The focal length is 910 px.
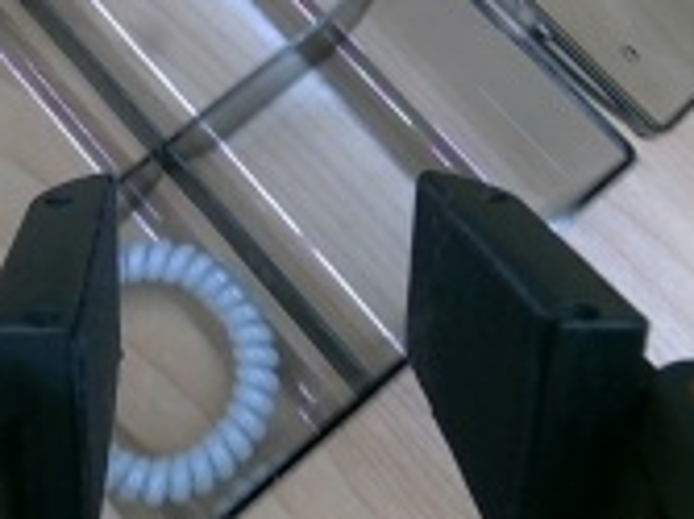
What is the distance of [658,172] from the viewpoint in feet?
0.73

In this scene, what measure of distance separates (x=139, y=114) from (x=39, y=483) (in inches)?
5.65

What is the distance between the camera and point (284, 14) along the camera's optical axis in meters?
0.21

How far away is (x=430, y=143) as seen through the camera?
0.21 meters

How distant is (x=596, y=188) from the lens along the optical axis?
0.625 feet

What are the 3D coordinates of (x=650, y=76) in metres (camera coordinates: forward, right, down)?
(0.227, 0.071, -0.044)

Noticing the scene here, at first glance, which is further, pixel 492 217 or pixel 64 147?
pixel 64 147

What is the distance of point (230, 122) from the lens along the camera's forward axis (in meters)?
0.20

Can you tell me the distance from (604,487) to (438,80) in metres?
0.15

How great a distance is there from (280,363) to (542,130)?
3.22 inches

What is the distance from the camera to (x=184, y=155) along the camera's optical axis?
0.20m

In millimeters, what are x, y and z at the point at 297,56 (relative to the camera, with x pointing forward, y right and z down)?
(199, -11, -45)

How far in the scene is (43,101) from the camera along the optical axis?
20.1 centimetres

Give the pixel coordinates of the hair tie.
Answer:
(205,388)

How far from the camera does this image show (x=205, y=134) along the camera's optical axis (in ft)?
0.64

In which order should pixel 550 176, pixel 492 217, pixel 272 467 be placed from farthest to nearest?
pixel 550 176
pixel 272 467
pixel 492 217

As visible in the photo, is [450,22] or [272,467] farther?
[450,22]

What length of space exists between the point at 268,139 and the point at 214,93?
17 mm
